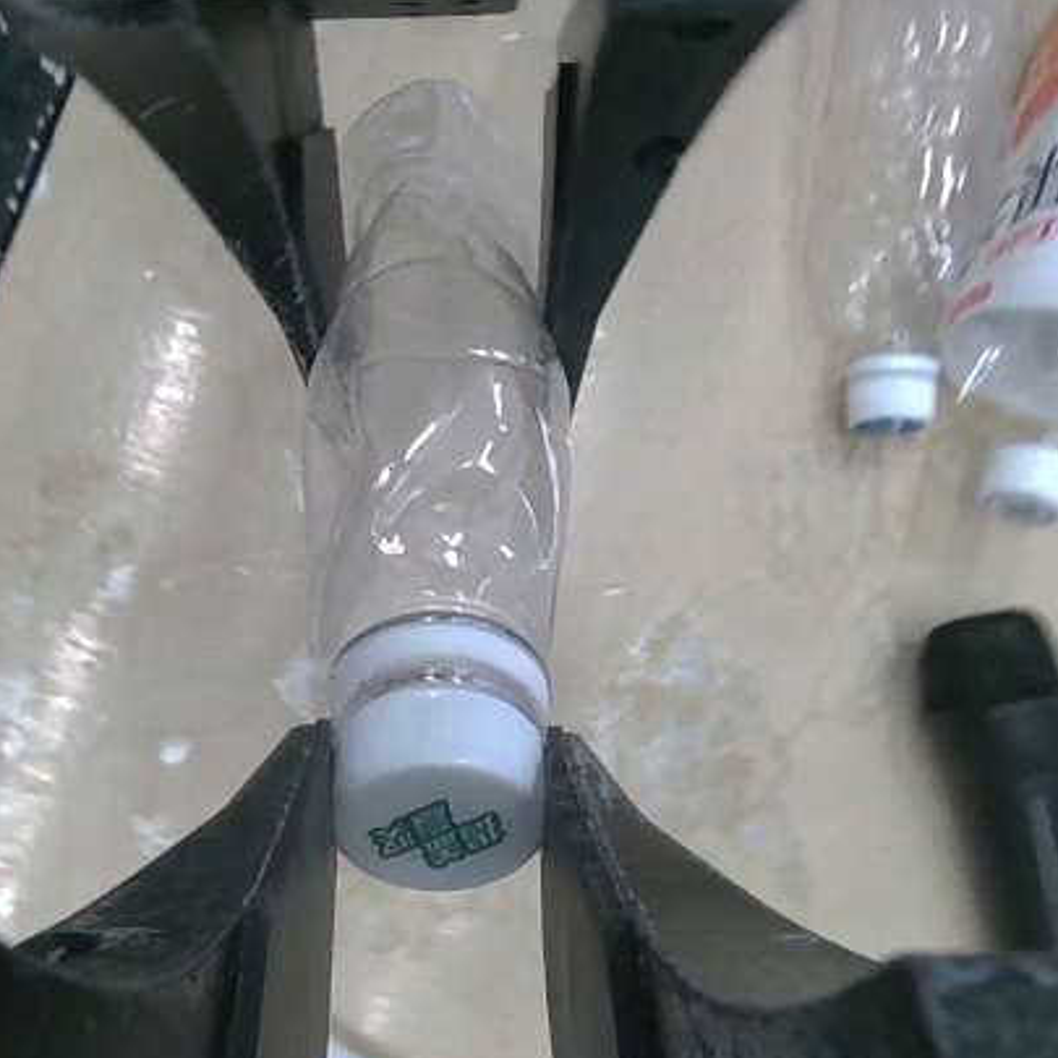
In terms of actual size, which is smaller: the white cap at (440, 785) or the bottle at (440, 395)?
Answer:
white cap
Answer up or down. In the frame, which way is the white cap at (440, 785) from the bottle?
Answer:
down
